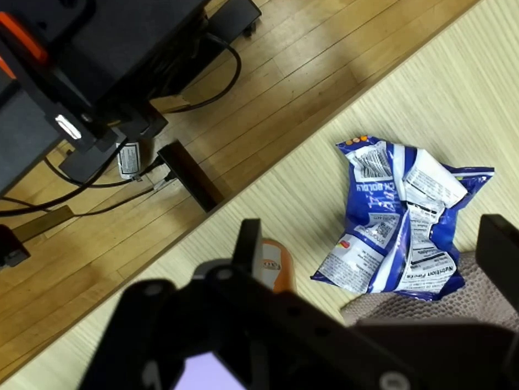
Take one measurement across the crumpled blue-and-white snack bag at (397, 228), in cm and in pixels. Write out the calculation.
Physical size ≈ 11.4 cm
Edge pixels: (381, 292), (418, 148)
Size in the image = √((418 - 381)² + (292 - 148)²) = 149 px
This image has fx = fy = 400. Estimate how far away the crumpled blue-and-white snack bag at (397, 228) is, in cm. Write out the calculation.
Distance = focal length × physical size / size in the image = 400 × 11.4 / 149 = 30.6 cm
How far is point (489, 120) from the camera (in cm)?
35.1
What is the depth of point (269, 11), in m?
0.991
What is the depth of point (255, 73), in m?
1.025
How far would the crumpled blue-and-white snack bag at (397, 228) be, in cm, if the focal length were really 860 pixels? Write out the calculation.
Distance = focal length × physical size / size in the image = 860 × 11.4 / 149 = 65.8 cm
